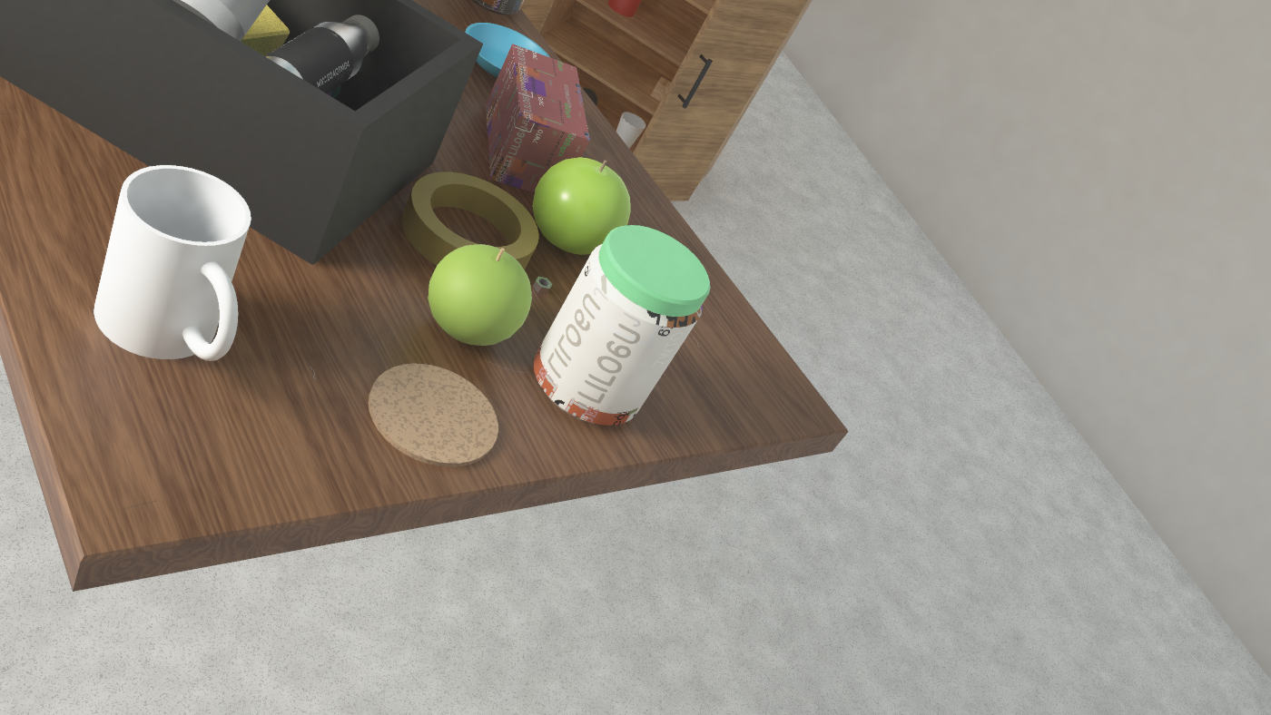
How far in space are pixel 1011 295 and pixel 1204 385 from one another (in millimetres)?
610

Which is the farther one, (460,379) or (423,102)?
(423,102)

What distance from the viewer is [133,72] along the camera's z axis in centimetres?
78.5

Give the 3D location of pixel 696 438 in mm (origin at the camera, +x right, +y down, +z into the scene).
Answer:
(46, 62, 879)

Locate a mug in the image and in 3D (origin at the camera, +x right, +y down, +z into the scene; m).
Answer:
(169,272), at (-0.264, -0.048, 0.658)

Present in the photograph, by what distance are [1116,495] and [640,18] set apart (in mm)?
1679

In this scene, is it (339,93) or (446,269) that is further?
(339,93)

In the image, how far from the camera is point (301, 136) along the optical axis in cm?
77.3

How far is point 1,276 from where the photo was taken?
2.271 ft

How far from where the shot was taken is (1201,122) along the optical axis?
2797 mm

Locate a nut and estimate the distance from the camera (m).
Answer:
(542,285), 0.920 m

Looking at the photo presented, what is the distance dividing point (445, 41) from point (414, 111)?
0.321 feet

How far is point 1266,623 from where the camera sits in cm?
260.8

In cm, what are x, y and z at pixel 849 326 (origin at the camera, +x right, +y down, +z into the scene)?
(53.3, -7.8, 289.1)

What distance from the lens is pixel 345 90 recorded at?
961mm

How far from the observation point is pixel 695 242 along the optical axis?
43.00 inches

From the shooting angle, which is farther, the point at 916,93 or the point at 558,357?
the point at 916,93

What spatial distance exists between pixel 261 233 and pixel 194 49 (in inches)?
5.20

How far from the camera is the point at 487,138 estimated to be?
105.7 cm
